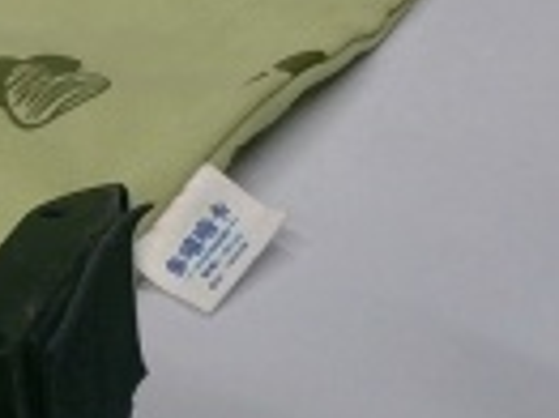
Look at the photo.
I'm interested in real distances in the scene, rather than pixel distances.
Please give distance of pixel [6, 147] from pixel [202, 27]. 2.5 in
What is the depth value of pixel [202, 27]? 9.4 in
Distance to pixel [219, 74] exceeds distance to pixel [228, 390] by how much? 2.2 in
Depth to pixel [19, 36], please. 9.3 in
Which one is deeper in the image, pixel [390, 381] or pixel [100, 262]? Pixel [390, 381]
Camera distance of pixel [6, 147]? 7.9 in
